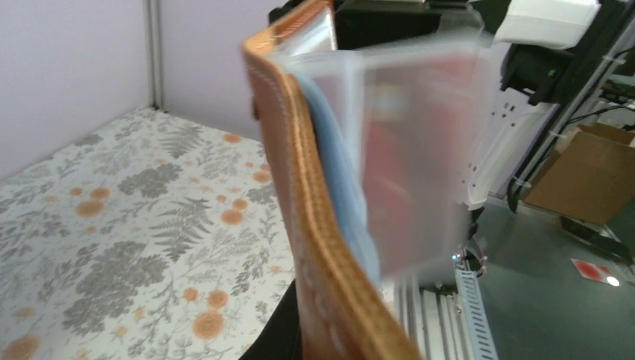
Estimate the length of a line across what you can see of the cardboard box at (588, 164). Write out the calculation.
True span ≈ 25.4 cm
Endpoints: (572, 216), (601, 124)
Apparent span = sqrt((601 - 572)^2 + (216 - 124)^2) = 96 px
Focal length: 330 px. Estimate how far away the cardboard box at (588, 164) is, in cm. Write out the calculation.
Distance = focal length * true span / apparent span = 330 * 25.4 / 96 = 87.3 cm
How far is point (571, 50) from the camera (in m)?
0.39
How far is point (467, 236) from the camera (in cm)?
56.3
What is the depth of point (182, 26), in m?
0.80
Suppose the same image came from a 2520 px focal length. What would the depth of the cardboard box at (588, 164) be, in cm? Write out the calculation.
Distance = focal length * true span / apparent span = 2520 * 25.4 / 96 = 666.8 cm
